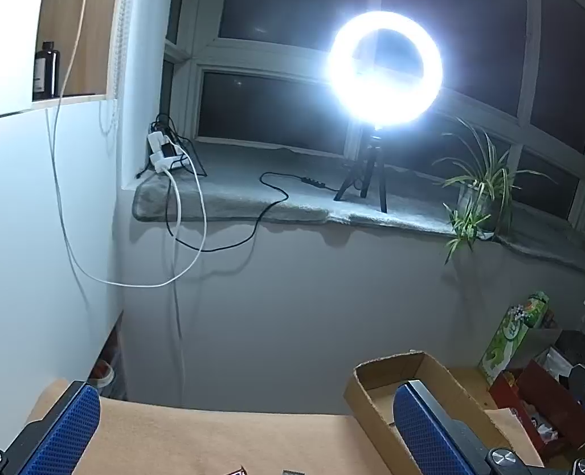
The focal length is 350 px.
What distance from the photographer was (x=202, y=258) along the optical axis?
776 mm

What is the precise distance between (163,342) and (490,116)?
5.632 feet

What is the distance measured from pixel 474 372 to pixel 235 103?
1355mm

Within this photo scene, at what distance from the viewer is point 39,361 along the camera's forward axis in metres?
0.384

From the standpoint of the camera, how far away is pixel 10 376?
307mm

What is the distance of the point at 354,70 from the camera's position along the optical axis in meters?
0.713

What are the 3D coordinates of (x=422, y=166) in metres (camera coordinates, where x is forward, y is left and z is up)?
(1.566, -0.618, 0.348)

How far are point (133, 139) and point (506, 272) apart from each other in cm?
104.2

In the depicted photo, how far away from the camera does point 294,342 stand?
883 millimetres

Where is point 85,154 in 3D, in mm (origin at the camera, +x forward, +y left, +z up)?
(509, 344, 152)

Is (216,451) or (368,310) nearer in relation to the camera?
(216,451)

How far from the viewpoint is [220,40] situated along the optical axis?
4.084 ft

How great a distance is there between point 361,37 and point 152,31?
0.490m

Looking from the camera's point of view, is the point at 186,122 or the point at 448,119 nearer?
the point at 186,122

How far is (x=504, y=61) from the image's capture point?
138.4 cm

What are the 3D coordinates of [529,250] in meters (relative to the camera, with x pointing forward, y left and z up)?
(0.857, -0.697, -0.012)

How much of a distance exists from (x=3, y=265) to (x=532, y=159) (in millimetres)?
2149

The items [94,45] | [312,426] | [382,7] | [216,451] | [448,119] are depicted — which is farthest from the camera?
[448,119]

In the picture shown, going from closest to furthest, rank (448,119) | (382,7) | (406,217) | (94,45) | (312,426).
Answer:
(312,426) < (94,45) < (406,217) < (382,7) < (448,119)

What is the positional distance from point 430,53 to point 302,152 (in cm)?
85.0

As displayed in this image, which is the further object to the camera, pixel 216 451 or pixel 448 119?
pixel 448 119

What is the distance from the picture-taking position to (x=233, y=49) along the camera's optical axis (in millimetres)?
1272

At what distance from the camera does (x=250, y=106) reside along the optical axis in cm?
140.1
